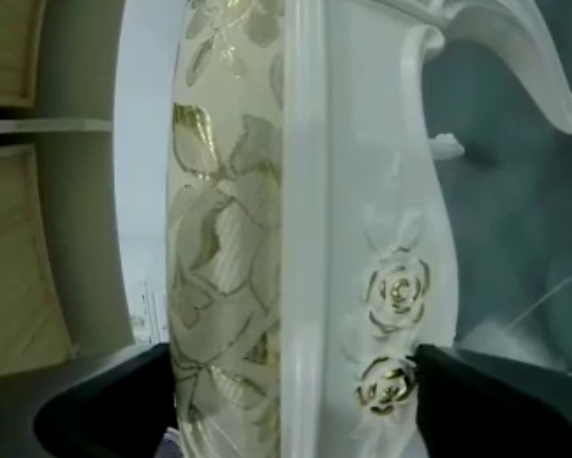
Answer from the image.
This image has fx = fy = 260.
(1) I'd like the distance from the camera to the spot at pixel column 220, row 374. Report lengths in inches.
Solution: Approximately 2.9 inches.
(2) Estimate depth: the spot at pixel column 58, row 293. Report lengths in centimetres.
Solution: Approximately 30.2 centimetres.
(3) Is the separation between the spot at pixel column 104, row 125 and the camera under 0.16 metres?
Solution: No.
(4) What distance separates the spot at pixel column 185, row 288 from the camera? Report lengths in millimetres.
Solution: Approximately 74 millimetres.
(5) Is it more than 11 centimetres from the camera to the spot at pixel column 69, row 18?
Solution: Yes.
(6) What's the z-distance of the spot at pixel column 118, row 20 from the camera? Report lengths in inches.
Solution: Approximately 9.8 inches.
